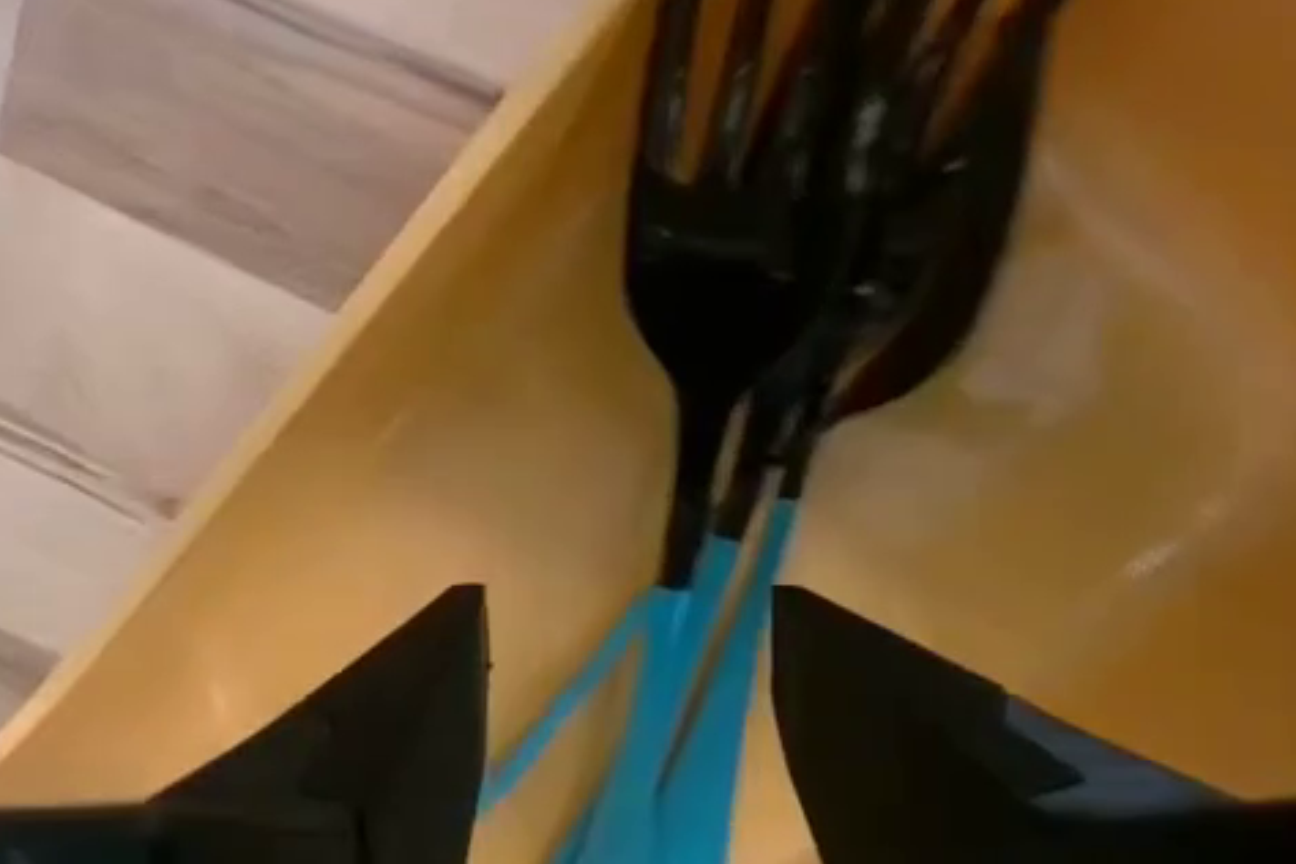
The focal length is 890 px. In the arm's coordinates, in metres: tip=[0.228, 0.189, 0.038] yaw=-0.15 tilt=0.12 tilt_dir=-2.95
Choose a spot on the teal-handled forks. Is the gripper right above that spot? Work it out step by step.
Teal-handled forks: at (717, 545)
Where the gripper would land: (647, 464)
Gap right in the image ≈ 0.013 m
Gap up in the image ≈ -0.013 m
Image right, in the arm's axes = (cos(yaw), sin(yaw)) = (cos(-0.15), sin(-0.15)) = (0.989, -0.149)
Image up, in the arm's axes = (-sin(yaw), cos(yaw)) = (0.149, 0.989)
Move = gap right * image right + gap up * image up = 0.013 * (0.989, -0.149) + (-0.013) * (0.149, 0.989) = (0.011, -0.015) m
New position = tip + move = (0.228, 0.189) + (0.011, -0.015) = (0.239, 0.174) m
Distance to move = sqrt(0.011^2 + (-0.015)^2) = 0.019 m
Lined up (within 0.02 m)? 0.019 < 0.02, so yes
